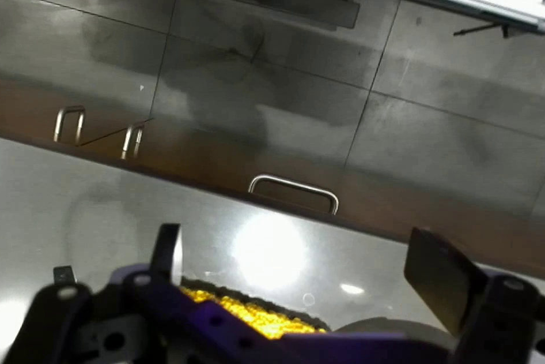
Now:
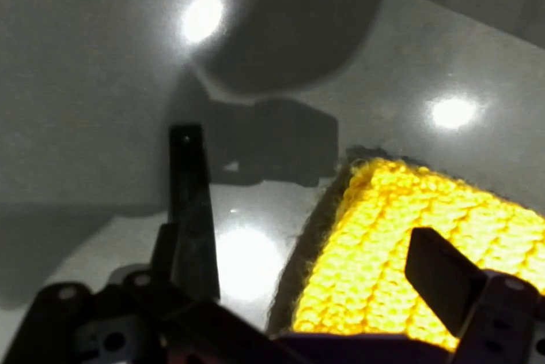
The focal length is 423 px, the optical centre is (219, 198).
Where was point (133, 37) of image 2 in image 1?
[29, 227]
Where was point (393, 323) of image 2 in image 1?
out of view
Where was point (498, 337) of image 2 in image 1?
on the gripper
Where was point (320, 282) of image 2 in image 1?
hidden
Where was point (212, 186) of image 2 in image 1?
hidden
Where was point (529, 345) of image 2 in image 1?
on the gripper
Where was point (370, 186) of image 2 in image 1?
hidden
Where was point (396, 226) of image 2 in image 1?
hidden
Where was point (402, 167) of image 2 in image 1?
hidden
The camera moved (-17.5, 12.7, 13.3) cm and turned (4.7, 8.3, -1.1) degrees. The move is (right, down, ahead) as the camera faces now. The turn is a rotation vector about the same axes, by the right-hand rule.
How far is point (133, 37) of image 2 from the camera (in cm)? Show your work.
Same point in image 1: (29, 227)
Lens distortion: small
Corrected for the turn = (29, 227) rotated by (-4.7, -8.3, 1.1) degrees = (-54, 261)
Parallax in y = 261 − 37 = 224 px
Pixels from centre = 261 − 198 = 63 px
Depth = (focal length × move down − pixels from centre × move ahead) / parallax = (423 × 12.7 − 63 × 13.3) / 224 = (5372.1 − 837.9) / 224 = 4534.2 / 224 = 20.2 cm
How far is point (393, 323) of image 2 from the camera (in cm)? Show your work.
Same point in image 1: out of view, so can't triangulate
Depth ≈ 21.9 cm
